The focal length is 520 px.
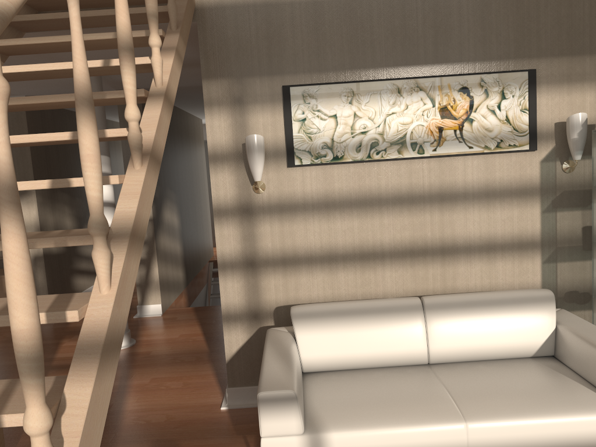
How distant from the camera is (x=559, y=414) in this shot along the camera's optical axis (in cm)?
222

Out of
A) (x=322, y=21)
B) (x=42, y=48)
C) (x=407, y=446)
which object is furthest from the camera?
(x=322, y=21)

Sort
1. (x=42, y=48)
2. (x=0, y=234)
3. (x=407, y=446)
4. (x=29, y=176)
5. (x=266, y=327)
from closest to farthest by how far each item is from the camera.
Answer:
(x=0, y=234), (x=407, y=446), (x=42, y=48), (x=266, y=327), (x=29, y=176)

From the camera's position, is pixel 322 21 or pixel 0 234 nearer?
pixel 0 234

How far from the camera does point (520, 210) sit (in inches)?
127

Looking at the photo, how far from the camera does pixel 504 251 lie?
128 inches

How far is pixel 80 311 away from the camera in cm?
135

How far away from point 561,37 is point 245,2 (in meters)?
1.91

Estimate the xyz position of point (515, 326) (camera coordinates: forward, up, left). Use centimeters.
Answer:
(280, -56, -118)

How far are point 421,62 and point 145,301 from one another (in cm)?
388

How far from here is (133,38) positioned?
2496 mm

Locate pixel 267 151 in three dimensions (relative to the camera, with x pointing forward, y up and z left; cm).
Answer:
(316, 44, 19)

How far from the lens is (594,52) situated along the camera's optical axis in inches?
123

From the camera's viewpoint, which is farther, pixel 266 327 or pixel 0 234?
pixel 266 327

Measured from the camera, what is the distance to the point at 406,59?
3.11 metres

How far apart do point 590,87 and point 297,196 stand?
6.23 ft

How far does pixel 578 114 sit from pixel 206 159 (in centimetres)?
785

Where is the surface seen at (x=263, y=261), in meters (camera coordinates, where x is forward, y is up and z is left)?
(3.24, -0.24, 0.22)

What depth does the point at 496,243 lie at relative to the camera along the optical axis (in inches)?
128

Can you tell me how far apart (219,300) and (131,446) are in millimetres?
6697

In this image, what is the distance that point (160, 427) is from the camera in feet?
10.2

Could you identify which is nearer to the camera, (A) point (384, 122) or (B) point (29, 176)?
(A) point (384, 122)

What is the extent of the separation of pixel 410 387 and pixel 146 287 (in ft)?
12.3
